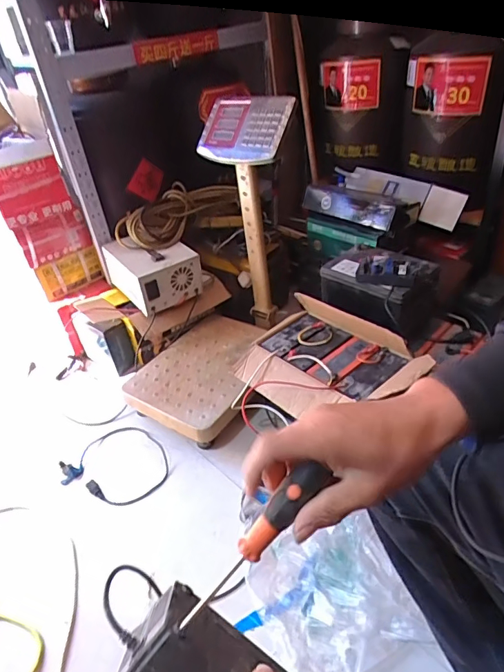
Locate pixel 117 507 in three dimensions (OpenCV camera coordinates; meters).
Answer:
(-0.302, 0.384, 1.004)

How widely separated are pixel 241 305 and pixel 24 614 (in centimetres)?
91.5

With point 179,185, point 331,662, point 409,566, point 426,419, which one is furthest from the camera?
point 179,185

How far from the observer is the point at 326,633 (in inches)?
29.44

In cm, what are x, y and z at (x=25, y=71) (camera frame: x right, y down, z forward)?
(-62.7, -73.2, 124.1)

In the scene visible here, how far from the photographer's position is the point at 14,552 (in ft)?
3.079

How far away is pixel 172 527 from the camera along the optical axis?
0.956 meters

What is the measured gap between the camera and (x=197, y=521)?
960 mm

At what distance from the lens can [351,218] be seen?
127.5 centimetres

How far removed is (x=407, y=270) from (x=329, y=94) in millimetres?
602

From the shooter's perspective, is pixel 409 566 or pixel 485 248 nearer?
pixel 409 566

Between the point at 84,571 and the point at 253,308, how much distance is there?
2.691 ft

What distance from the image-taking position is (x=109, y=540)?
94.0 cm

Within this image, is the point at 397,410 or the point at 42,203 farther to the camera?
the point at 42,203

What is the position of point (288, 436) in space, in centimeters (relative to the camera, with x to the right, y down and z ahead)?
(2.7, 7.3, 32.7)

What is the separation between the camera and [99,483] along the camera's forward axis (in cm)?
105.1

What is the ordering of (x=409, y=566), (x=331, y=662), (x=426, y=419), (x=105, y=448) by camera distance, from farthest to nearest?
(x=105, y=448)
(x=331, y=662)
(x=409, y=566)
(x=426, y=419)

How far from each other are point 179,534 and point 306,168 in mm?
1121

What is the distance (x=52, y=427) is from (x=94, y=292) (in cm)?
42.8

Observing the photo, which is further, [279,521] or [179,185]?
[179,185]

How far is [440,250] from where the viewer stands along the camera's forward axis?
54.16 inches

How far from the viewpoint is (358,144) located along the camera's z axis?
1391mm

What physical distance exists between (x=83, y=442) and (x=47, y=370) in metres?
0.363
